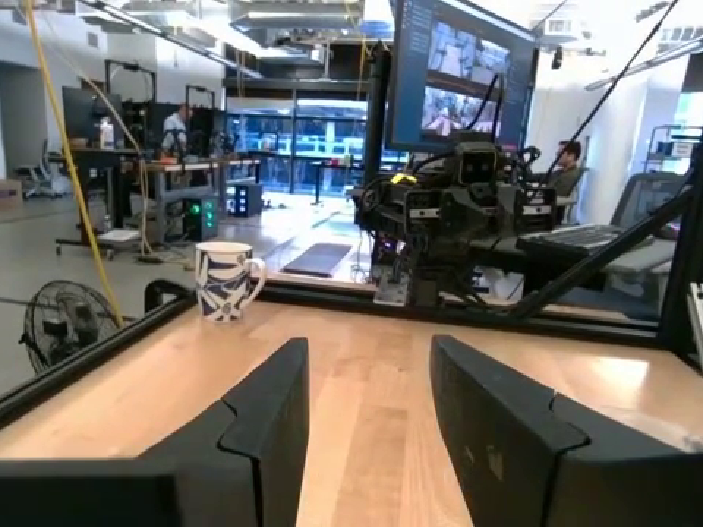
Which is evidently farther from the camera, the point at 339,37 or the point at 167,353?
the point at 339,37

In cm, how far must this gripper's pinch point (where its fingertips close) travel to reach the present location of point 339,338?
54.4

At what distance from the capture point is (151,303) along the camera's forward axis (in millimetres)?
732

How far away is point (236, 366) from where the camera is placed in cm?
54.1

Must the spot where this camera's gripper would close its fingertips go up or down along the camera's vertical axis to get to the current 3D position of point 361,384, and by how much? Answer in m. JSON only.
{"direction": "down", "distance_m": 0.113}

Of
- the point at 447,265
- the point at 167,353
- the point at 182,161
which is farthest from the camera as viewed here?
the point at 182,161

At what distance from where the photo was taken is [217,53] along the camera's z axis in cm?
526.8

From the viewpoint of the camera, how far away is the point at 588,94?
17.086 ft

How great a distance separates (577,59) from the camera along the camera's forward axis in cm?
513.8

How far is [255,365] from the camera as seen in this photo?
550 millimetres

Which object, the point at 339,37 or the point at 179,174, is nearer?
the point at 179,174

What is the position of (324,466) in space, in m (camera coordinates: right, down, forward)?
(-0.022, 0.164, 0.380)

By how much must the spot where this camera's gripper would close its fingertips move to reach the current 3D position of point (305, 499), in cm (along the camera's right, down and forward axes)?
(-3.7, 15.2, 23.0)

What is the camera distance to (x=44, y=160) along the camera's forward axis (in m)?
5.759

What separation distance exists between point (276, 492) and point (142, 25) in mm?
5938

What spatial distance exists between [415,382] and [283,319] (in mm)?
241

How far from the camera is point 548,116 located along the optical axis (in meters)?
5.303

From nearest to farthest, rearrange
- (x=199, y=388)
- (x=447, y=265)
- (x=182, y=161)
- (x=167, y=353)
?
(x=199, y=388) → (x=167, y=353) → (x=447, y=265) → (x=182, y=161)

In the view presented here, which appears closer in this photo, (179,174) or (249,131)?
(179,174)

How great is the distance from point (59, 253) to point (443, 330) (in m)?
4.297

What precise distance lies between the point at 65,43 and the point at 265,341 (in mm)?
5808

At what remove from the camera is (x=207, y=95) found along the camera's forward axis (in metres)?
5.448

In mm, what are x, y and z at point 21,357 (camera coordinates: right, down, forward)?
(-1674, 479, 2284)

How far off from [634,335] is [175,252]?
3889mm

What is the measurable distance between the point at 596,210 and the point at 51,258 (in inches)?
212.78

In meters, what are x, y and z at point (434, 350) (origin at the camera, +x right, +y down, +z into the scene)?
(0.018, 0.019, 0.103)

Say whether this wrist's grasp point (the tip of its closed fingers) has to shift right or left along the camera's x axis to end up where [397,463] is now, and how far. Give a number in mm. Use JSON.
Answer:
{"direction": "right", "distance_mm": 34}
